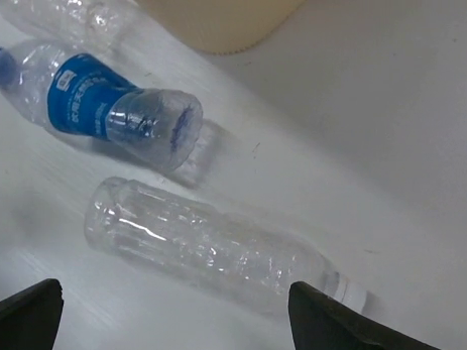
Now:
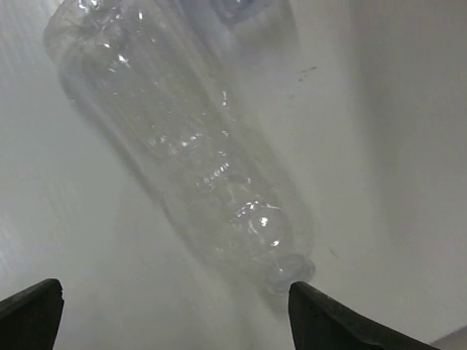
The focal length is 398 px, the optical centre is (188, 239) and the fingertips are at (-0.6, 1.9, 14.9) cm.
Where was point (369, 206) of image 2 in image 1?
[373, 198]
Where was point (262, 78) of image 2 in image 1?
[227, 173]
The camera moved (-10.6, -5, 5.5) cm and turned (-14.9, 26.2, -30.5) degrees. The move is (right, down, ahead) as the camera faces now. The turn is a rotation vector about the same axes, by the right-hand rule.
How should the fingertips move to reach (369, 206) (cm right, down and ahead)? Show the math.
In image 1: (373, 198)
Lens distortion: small
Corrected for the turn = (373, 198) rotated by (14.9, -26.2, 30.5) degrees = (211, 151)
Shift in x = 211 - 369 = -158 px
Pixels from centre = 211 - 188 = 23 px
Depth = (focal length * move right - pixels from centre * move ahead) / shift = (398 * (-10.6) - 23 * 5.5) / (-158) = (-4218.8 - 126.5) / (-158) = -4345.3 / (-158) = 27.5 cm
Right of the camera = (x - centre x) * depth / focal length = (369 - 188) * 27.5 / 398 = 12.5 cm
Down from the camera = (y - centre y) * depth / focal length = (206 - 239) * 27.5 / 398 = -2.3 cm
From the fingertips = (right, down, depth) - fingertips = (12.5, -2.3, 27.5) - (-0.6, 1.9, 14.9) = (13.1, -4.2, 12.6) cm
Between the fingers? no
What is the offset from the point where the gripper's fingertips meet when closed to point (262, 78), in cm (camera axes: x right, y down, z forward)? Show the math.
In image 1: (227, 173)
Lens distortion: small
Corrected for the turn = (227, 173) rotated by (14.9, -26.2, 30.5) degrees = (106, 39)
Shift in x = 106 - 262 = -156 px
Pixels from centre = 106 - 188 = -82 px
Depth = (focal length * move right - pixels from centre * move ahead) / shift = (398 * (-10.6) - (-82) * 5.5) / (-156) = (-4218.8 - (-451)) / (-156) = -3767.8 / (-156) = 24.2 cm
Right of the camera = (x - centre x) * depth / focal length = (262 - 188) * 24.2 / 398 = 4.5 cm
Down from the camera = (y - centre y) * depth / focal length = (78 - 239) * 24.2 / 398 = -9.8 cm
From the fingertips = (right, down, depth) - fingertips = (4.5, -9.8, 24.2) - (-0.6, 1.9, 14.9) = (5.1, -11.7, 9.3) cm
Between the fingers? no
